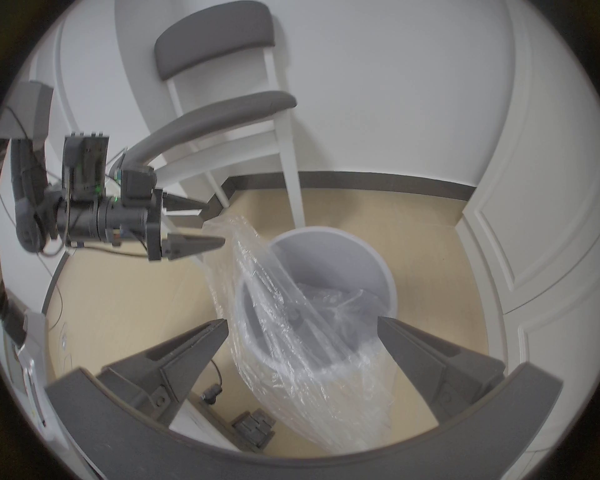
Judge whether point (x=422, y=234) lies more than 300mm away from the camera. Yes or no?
Yes.
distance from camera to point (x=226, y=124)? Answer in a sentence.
It's roughly 185mm from the lens.
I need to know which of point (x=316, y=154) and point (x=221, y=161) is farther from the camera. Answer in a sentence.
It's point (x=316, y=154).
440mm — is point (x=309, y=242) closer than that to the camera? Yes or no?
Yes.
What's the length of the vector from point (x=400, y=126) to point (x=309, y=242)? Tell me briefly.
About 575mm apart.
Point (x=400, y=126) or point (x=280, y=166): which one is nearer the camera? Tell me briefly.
Closer: point (x=400, y=126)
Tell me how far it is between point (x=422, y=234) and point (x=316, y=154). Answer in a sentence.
That's roughly 529mm.
